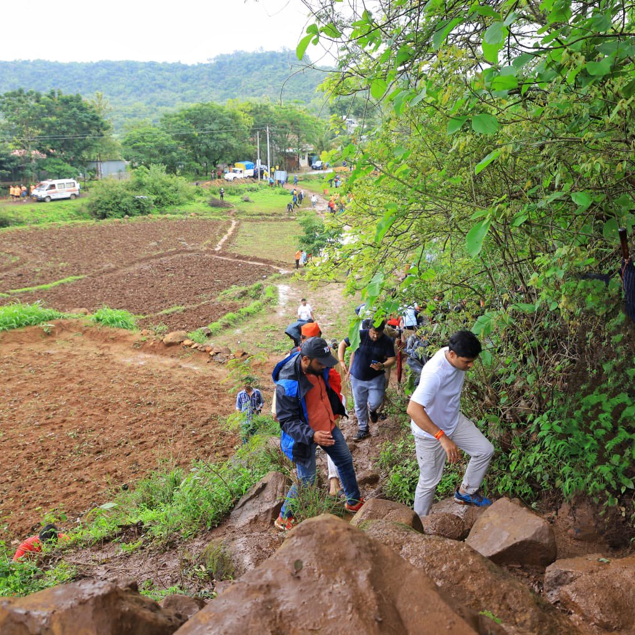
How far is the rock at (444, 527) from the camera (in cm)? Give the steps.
Edges: (420, 519), (468, 529)
Physical span ≈ 35.1 cm
Apparent span = √((468 − 420)² + (529 − 519)²) = 49 px
Focal length ≈ 570 px
Distance from the camera = focal length × physical span ÷ apparent span = 570 × 35.1 ÷ 49 = 408.3 cm
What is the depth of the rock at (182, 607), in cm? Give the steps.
Edges: (159, 603), (205, 603)
Physical span ≈ 21.8 cm
Apparent span = 205 − 159 = 46 px
Distance from the camera = focal length × physical span ÷ apparent span = 570 × 21.8 ÷ 46 = 270.1 cm
